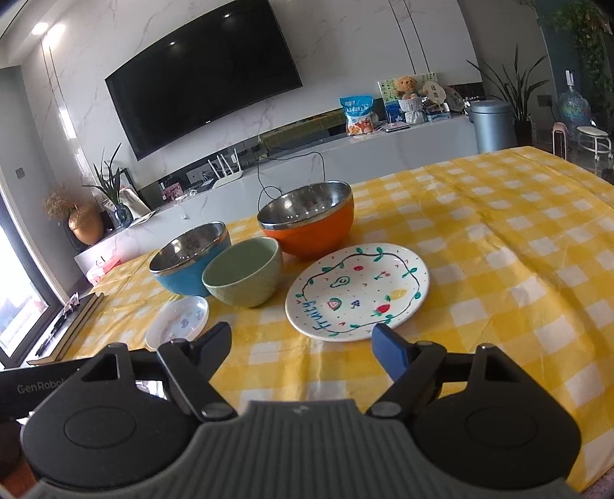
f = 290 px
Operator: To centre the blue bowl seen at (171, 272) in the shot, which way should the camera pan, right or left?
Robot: left
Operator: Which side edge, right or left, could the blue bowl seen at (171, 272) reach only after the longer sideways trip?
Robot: right
